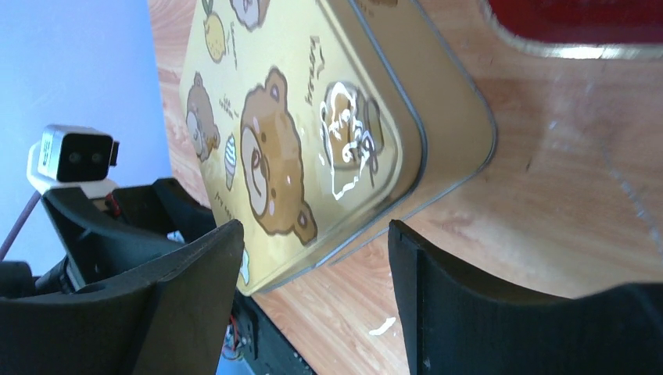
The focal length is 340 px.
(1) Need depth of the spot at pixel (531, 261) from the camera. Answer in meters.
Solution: 0.139
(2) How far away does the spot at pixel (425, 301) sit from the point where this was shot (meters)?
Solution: 0.093
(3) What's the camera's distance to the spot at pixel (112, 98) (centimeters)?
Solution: 59.4
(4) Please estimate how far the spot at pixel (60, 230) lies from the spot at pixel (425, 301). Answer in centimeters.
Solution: 23.8
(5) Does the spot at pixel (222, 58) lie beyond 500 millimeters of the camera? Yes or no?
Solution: no
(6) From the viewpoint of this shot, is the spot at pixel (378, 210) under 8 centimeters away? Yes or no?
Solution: no
